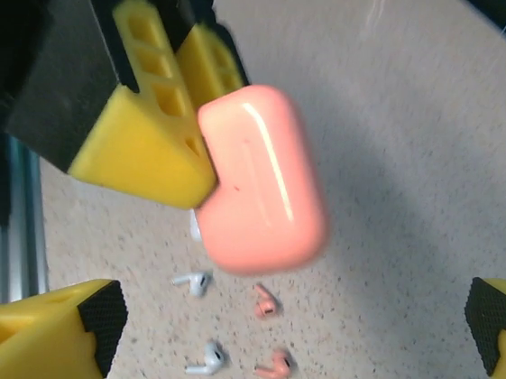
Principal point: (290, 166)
**Question:** Estimate where the white earbud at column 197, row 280 is relative to the camera in 3D, returning x, y, z in m with axes x right, y down, z forward.
**Answer:** (-0.085, 0.105, 0.323)

